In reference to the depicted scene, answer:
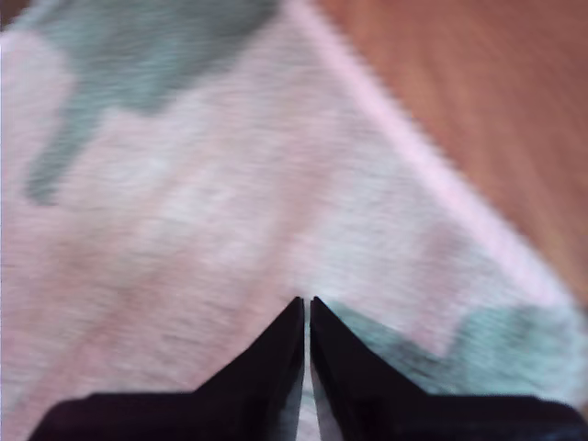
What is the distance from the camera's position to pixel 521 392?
4.79 inches

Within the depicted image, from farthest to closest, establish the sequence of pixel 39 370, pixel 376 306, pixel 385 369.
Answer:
pixel 39 370
pixel 376 306
pixel 385 369

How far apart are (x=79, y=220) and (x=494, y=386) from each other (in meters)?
0.164

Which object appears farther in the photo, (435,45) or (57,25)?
(57,25)

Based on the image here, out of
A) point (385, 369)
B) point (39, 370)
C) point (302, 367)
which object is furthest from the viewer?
point (39, 370)

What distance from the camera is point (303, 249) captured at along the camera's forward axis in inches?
5.82

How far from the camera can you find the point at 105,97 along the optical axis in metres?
0.184

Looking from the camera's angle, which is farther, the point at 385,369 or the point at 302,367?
the point at 302,367

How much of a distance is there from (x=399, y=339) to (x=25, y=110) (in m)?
0.194

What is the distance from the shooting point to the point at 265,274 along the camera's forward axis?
0.149 m

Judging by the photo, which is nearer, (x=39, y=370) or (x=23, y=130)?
(x=39, y=370)

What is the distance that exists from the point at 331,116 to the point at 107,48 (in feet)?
0.371

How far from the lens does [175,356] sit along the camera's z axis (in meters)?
0.149

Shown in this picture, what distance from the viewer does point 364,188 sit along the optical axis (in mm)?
148

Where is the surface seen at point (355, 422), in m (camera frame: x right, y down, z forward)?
(0.009, 0.033, 0.070)

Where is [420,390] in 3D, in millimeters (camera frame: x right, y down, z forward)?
(22, 31, 78)

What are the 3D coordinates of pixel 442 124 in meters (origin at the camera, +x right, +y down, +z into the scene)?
(0.050, -0.035, 0.148)

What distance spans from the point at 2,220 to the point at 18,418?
0.083m

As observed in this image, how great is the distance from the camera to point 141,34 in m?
0.189

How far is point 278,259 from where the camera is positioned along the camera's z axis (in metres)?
0.149

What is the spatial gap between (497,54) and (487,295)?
85mm

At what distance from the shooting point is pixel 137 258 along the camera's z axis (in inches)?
6.37

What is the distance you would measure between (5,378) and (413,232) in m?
0.168
